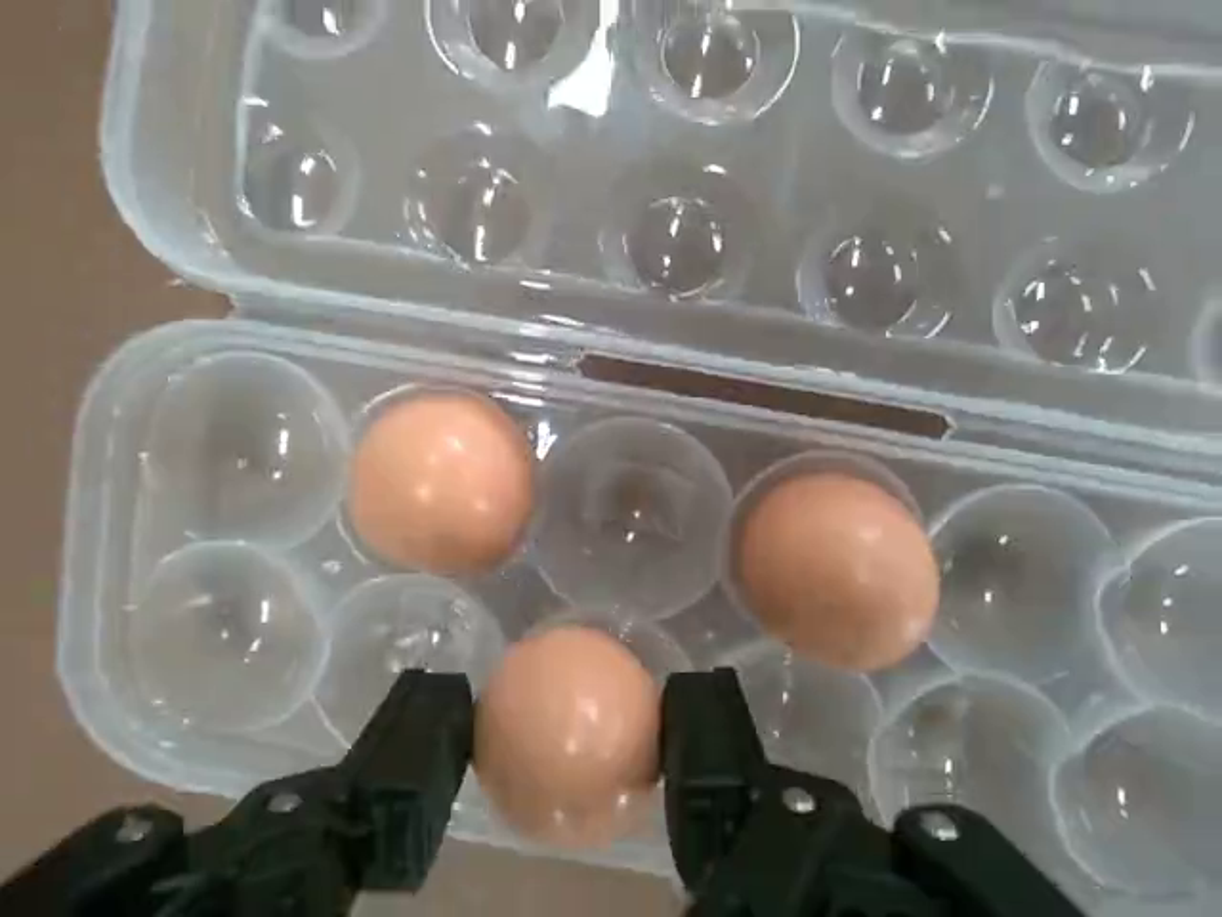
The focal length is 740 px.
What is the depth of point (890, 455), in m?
0.169
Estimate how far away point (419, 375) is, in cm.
16.9
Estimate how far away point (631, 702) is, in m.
0.126
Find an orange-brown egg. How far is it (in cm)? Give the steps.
Location: (443, 463)
Opposite edges: (440, 392), (440, 574)
Apparent size = 574 - 392 = 182 px
Real size ≈ 4.0 cm
Depth = focal length · real size / apparent size = 740 · 4.0 / 182 = 16.3 cm
